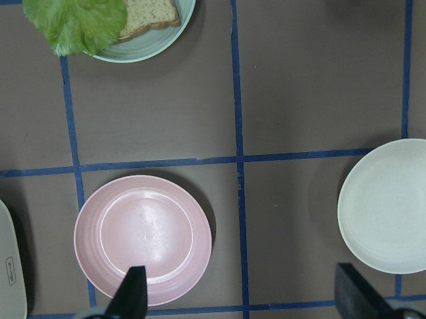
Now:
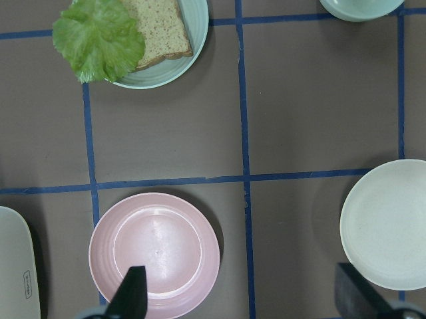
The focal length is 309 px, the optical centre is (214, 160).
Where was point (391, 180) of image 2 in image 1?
[392, 161]
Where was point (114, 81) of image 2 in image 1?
[94, 54]
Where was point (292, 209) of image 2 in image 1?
[288, 192]
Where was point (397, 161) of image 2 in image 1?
[400, 141]
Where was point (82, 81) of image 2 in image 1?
[58, 54]
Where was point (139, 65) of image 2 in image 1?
[121, 36]
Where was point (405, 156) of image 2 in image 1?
[409, 135]
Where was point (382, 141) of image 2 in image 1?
[384, 119]
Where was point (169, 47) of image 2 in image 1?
[154, 16]
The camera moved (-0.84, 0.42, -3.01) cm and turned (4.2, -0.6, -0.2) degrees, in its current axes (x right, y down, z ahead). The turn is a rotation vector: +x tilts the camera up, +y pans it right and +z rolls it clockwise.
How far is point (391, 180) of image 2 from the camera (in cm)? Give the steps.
Match in image 1: (392, 161)
Lens distortion: small
Without the rotation = (392, 161) rotated by (-4.2, 0.6, 0.2) degrees = (397, 184)
Shift in x = 397 - 391 = 6 px, too small to triangulate
Depth ≈ 47.7 cm
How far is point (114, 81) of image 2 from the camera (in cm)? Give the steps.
Match in image 1: (94, 54)
Lens distortion: small
Without the rotation = (94, 54) rotated by (-4.2, 0.6, 0.2) degrees = (101, 79)
Shift in x = 101 - 114 = -13 px
Pixels from centre = 101 - 214 = -113 px
Depth = (focal length · move right - pixels from centre · move ahead) / shift = (309 · (-0.84) - (-113) · (-3.01)) / (-13) = (-259.56 - 340.13) / (-13) = -599.69 / (-13) = 46.1 cm
